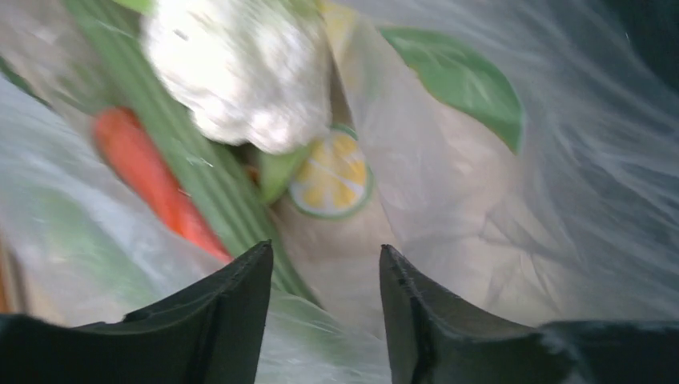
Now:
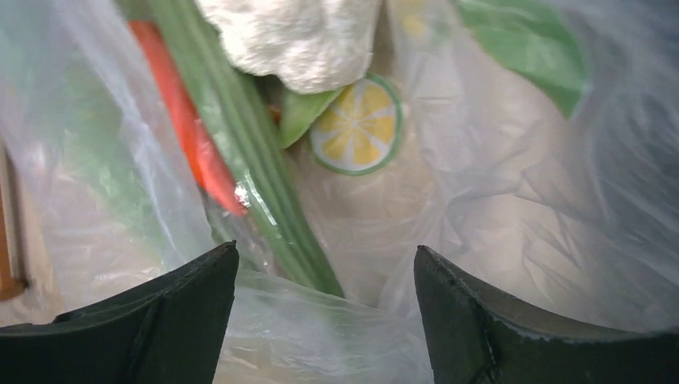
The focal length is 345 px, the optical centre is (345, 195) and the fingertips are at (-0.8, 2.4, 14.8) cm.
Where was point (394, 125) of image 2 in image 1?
[365, 166]
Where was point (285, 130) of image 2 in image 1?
[264, 187]
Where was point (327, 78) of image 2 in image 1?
[293, 138]
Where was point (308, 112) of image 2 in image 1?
[284, 169]
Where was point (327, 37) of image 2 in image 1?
[284, 103]
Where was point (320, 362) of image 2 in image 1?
out of view
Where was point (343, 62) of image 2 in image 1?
[304, 123]
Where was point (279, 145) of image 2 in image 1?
[260, 203]
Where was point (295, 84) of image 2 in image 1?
[266, 146]
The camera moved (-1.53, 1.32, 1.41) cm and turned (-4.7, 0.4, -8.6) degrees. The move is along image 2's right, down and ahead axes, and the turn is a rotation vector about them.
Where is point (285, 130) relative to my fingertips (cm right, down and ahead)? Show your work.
Match in image 1: (264, 187)
Lens distortion: small
Without the rotation = (264, 187) rotated by (4.7, -0.4, 8.6) degrees = (265, 146)
Disparity in x = 265 − 285 = -20 px
Pixels from centre = 265 − 345 = -80 px
Depth = (focal length × move right − pixels from centre × move ahead) / disparity = (345 × (-1.53) − (-80) × 1.41) / (-20) = (-527.85 − (-112.8)) / (-20) = -415.05 / (-20) = 20.8 cm
Right of the camera = (x − centre x) × depth / focal length = (285 − 345) × 20.8 / 345 = -3.6 cm
Down from the camera = (y − centre y) × depth / focal length = (130 − 195) × 20.8 / 345 = -3.9 cm
Offset = (right, down, depth) − fingertips = (-3.6, -3.9, 20.8) − (-0.8, 2.4, 14.8) = (-2.8, -6.3, 6.0) cm
Between the fingers? no
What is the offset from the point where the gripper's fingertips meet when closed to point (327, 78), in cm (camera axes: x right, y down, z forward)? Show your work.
Match in image 1: (293, 138)
Lens distortion: small
Without the rotation = (293, 138) rotated by (4.7, -0.4, 8.6) degrees = (301, 101)
Disparity in x = 301 − 327 = -26 px
Pixels from centre = 301 − 345 = -44 px
Depth = (focal length × move right − pixels from centre × move ahead) / disparity = (345 × (-1.53) − (-44) × 1.41) / (-26) = (-527.85 − (-62.04)) / (-26) = -465.81 / (-26) = 17.9 cm
Right of the camera = (x − centre x) × depth / focal length = (327 − 345) × 17.9 / 345 = -0.9 cm
Down from the camera = (y − centre y) × depth / focal length = (78 − 195) × 17.9 / 345 = -6.1 cm
Offset = (right, down, depth) − fingertips = (-0.9, -6.1, 17.9) − (-0.8, 2.4, 14.8) = (-0.1, -8.5, 3.1) cm
Between the fingers? no
